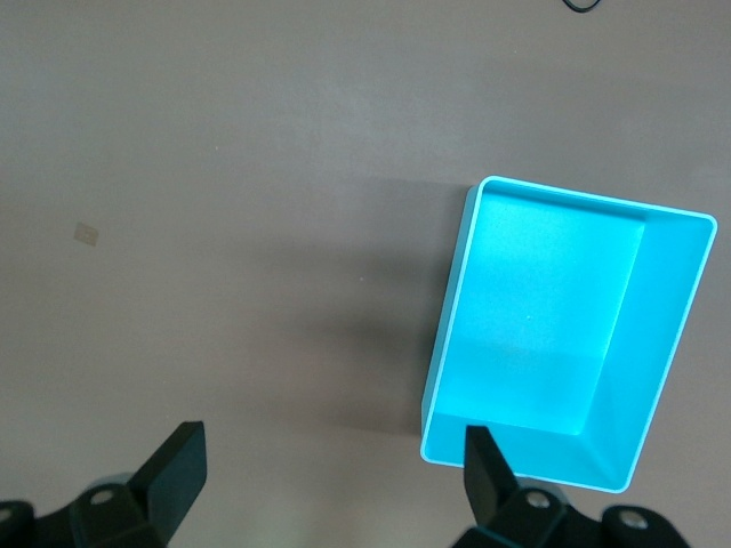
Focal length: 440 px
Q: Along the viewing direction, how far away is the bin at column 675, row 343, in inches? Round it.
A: 18 in.
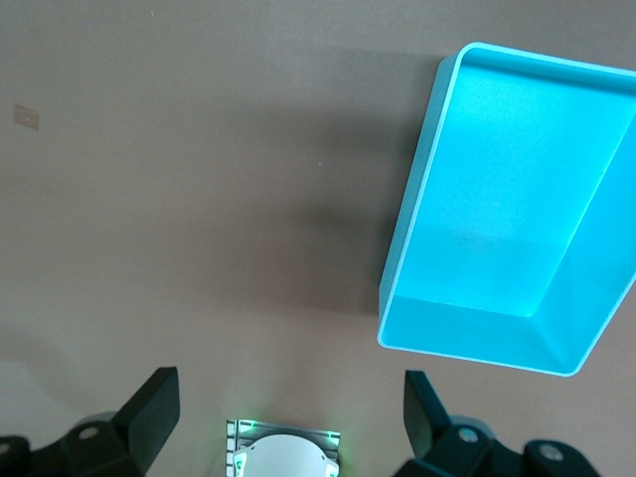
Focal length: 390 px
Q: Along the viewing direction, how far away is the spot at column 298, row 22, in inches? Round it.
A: 16 in.
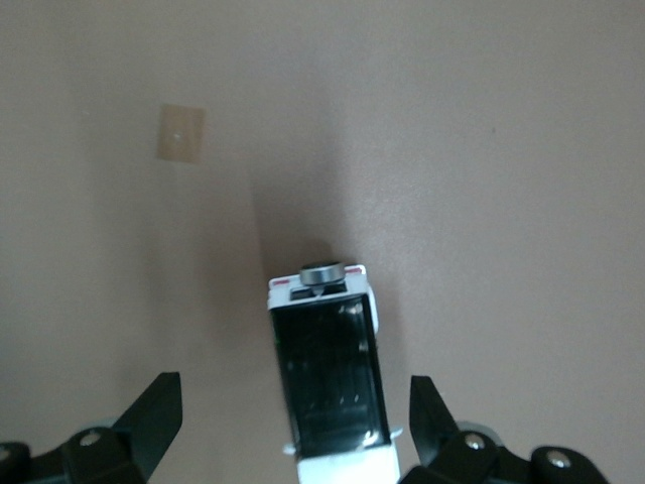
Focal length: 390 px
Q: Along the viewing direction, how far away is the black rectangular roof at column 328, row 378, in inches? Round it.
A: 7 in.
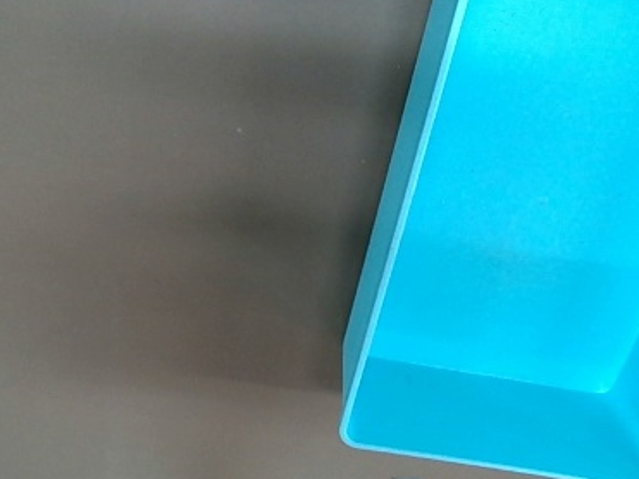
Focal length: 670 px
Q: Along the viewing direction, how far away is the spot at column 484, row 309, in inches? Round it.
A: 21 in.
